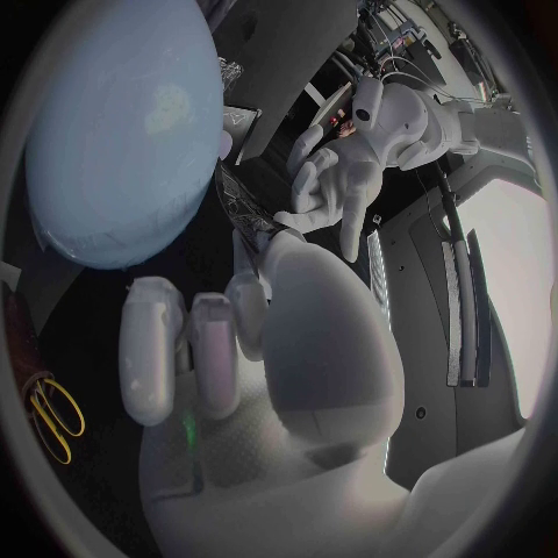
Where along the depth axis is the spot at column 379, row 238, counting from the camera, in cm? Around 239.9 cm
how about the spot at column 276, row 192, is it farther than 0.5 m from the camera Yep
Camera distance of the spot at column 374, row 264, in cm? Around 217.1 cm
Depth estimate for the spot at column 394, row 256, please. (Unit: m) Around 1.885 m
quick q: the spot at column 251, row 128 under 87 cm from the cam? Yep
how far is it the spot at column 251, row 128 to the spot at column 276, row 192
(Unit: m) Around 0.920 m
